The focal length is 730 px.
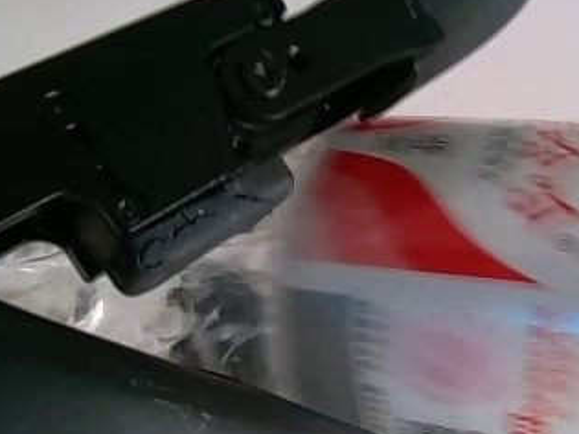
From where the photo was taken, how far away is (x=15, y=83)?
7.7 centimetres

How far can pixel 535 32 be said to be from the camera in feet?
0.82

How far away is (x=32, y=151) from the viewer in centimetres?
7.6

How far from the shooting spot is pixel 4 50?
0.31m

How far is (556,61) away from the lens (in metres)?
0.25
